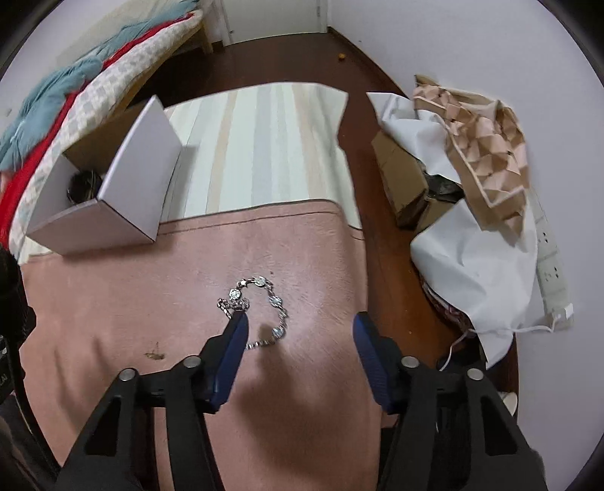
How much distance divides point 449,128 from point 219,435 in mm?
754

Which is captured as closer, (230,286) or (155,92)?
(230,286)

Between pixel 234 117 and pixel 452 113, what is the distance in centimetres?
60.9

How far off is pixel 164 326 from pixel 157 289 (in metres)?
0.029

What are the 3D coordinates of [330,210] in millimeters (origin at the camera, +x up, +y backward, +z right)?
(34, -169, 22)

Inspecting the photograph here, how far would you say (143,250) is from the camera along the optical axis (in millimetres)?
165

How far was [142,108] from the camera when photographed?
0.453 ft

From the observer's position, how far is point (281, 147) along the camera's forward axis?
19.3 centimetres

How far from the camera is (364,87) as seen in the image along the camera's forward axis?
918 millimetres

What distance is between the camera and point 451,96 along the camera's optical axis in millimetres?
437

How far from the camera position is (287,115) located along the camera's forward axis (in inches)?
8.30

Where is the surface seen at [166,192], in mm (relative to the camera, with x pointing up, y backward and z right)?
(60, -185, -124)

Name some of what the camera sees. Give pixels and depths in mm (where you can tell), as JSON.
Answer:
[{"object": "box", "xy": [109, 203], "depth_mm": 109}, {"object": "pink cloth", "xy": [188, 302], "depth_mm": 149}, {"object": "silver bracelet", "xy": [260, 306]}, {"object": "patterned bag", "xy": [486, 151], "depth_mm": 357}, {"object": "striped cloth", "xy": [264, 143], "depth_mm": 196}]

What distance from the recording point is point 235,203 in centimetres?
17.4

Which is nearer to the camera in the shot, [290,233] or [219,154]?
[290,233]

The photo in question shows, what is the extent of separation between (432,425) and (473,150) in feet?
2.009

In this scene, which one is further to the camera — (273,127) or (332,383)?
(273,127)

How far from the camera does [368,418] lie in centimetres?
12.1
